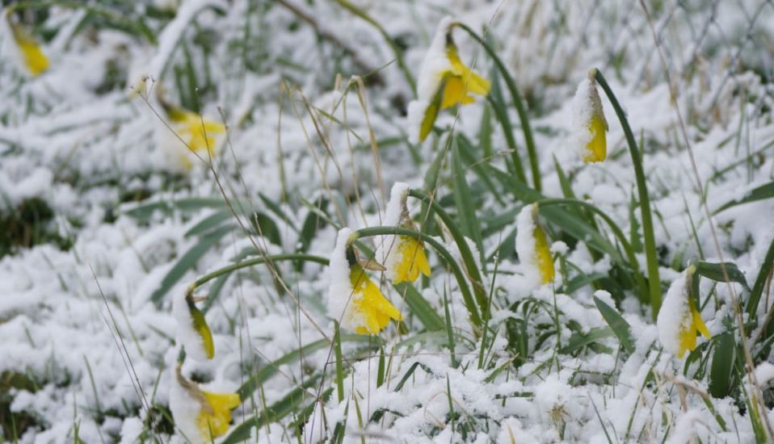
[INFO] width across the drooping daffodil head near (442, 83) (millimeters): 42
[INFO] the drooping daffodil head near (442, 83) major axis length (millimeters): 75
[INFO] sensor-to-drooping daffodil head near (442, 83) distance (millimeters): 659
